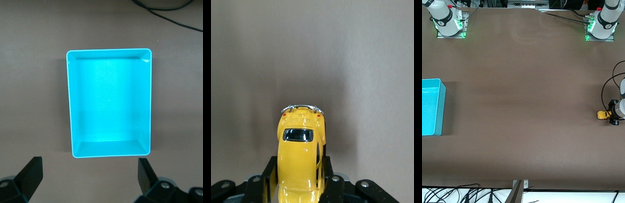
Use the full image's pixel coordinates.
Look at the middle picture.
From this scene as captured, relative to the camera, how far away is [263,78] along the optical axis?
0.18m

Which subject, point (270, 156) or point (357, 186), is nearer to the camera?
point (357, 186)

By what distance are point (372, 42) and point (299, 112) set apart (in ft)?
0.33

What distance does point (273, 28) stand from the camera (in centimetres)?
17.3

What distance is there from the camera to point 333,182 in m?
0.11

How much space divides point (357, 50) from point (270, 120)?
12.1 centimetres

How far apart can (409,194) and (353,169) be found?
0.218ft

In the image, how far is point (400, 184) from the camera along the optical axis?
0.18 m

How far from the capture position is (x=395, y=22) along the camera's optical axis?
16.1 centimetres

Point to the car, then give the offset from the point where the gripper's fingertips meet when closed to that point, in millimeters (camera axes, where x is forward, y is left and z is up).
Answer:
(301,143), offset (-33, -3, 31)

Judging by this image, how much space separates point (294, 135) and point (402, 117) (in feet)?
0.38

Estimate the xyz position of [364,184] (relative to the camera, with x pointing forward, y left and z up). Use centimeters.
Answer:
(10.6, -3.4, -5.4)

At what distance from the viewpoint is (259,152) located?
0.19m

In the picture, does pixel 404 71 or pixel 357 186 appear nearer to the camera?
pixel 357 186

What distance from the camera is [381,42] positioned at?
0.17 m

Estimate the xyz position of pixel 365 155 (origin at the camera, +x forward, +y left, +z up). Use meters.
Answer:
(0.179, -0.058, -0.059)

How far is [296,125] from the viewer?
13.5 centimetres

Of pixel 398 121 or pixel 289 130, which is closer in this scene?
pixel 289 130
